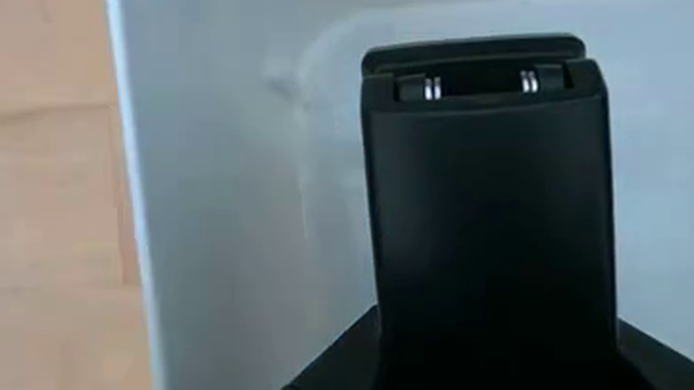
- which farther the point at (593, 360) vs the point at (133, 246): point at (133, 246)
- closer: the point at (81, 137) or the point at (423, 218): point at (423, 218)
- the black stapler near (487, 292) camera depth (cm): 7.5
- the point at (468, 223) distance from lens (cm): 7.5
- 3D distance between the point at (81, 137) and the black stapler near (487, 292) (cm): 12.8
